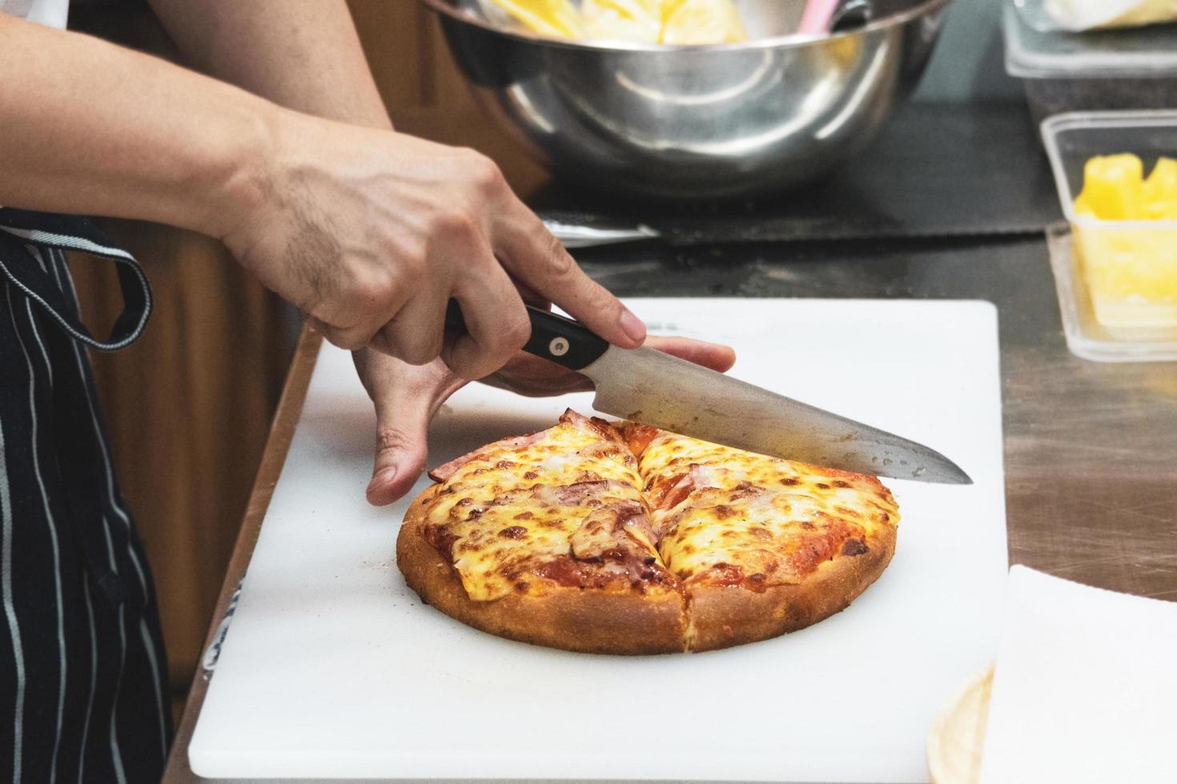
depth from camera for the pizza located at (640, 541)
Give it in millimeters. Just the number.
943

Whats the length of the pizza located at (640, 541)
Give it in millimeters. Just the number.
215

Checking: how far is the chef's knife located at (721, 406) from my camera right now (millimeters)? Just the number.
986

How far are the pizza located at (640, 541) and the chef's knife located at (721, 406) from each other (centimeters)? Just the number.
8.2

